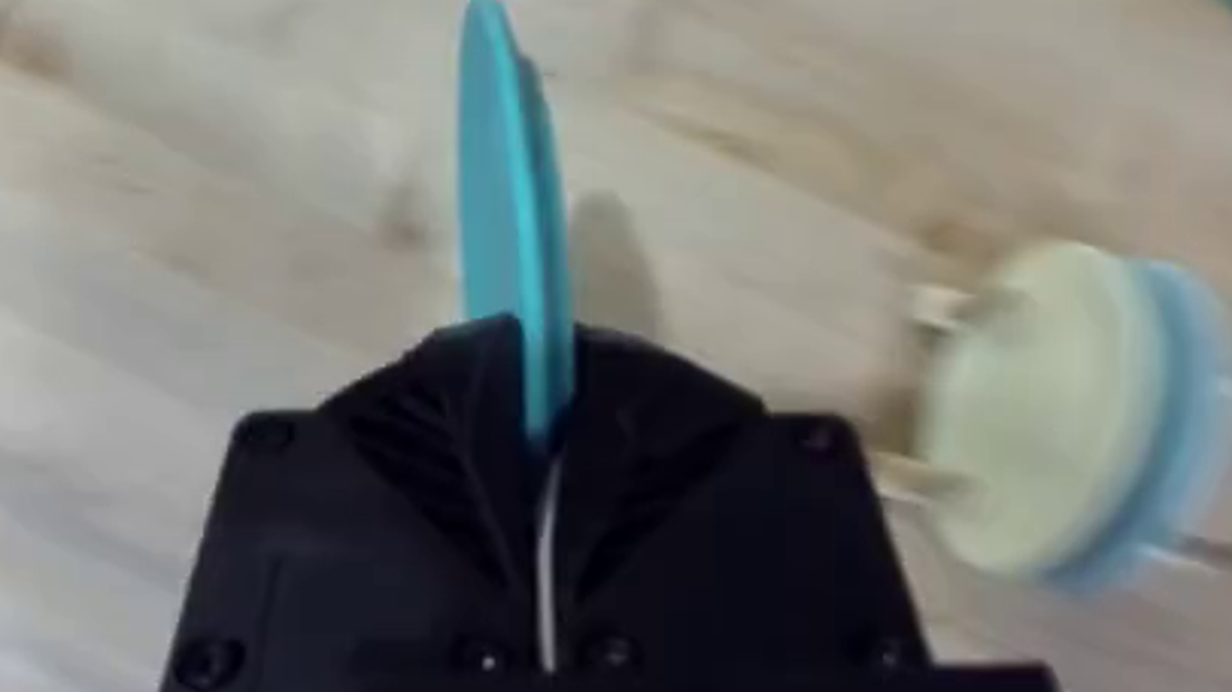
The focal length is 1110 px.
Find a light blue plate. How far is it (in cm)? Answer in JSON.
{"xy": [1191, 453], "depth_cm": 32.2}
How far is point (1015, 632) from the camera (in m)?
0.428
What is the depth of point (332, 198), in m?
0.454
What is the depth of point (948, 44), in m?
0.455
